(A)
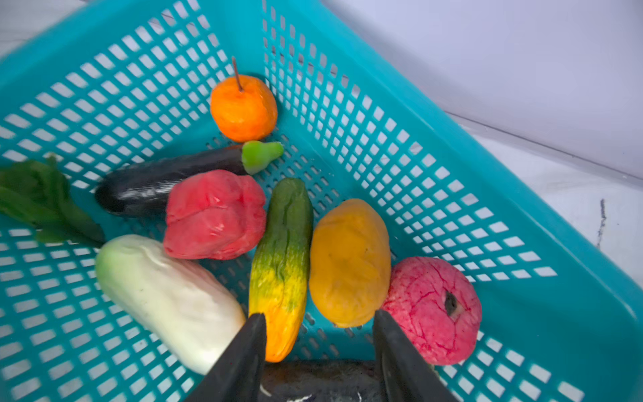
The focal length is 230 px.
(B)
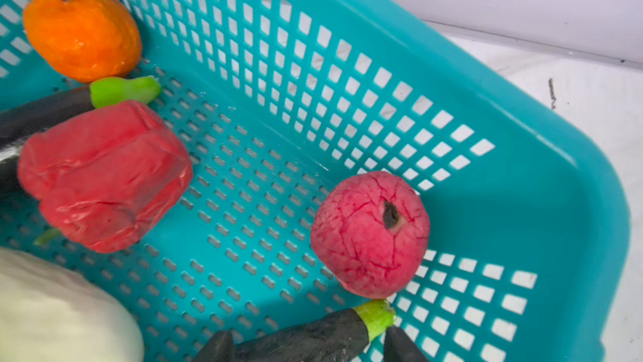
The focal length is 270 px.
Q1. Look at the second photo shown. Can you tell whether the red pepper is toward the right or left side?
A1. Left

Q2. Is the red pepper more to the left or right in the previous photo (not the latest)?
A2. Left

